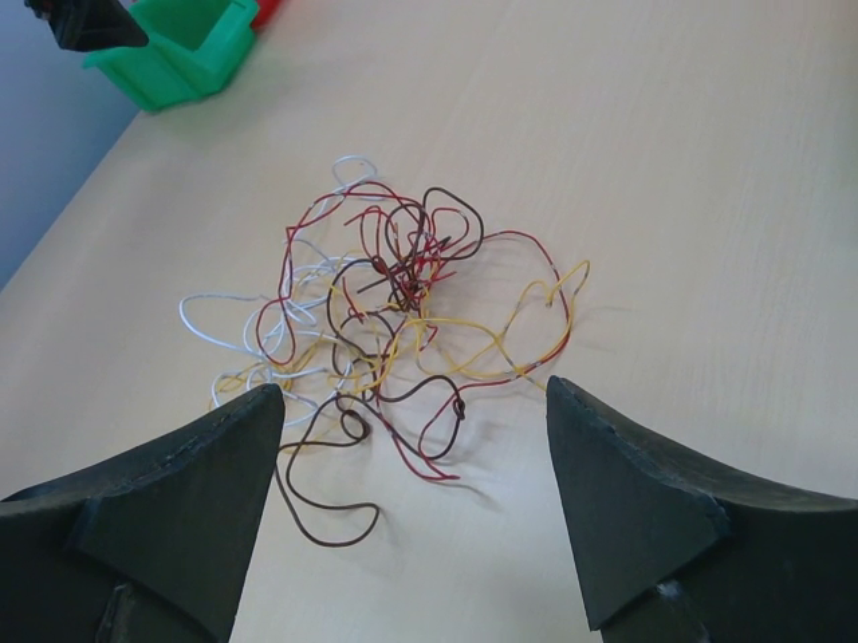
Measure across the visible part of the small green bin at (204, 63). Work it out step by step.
Physical size ≈ 17.8 cm
Edge pixels: (89, 55), (246, 55)
Size in pixels = 246 - 89 = 157 px
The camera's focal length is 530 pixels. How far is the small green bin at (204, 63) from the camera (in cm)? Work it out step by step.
Distance = focal length * physical size / size in pixels = 530 * 17.8 / 157 = 60.1 cm
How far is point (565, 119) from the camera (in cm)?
34.5
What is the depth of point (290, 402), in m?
0.328
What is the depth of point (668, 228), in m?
0.275
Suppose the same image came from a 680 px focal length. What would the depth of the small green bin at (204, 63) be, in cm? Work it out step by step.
Distance = focal length * physical size / size in pixels = 680 * 17.8 / 157 = 77.1 cm
